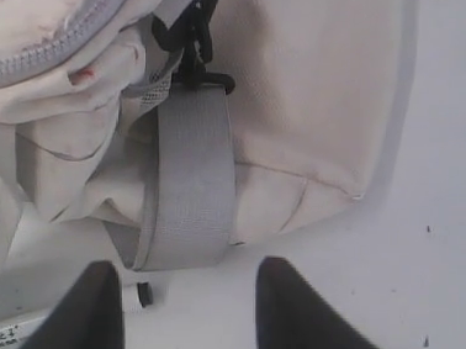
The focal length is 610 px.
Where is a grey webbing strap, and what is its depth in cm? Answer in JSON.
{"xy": [190, 185], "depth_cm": 30.2}
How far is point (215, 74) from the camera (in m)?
0.349
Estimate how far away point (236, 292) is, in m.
0.328
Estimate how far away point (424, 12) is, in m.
0.374
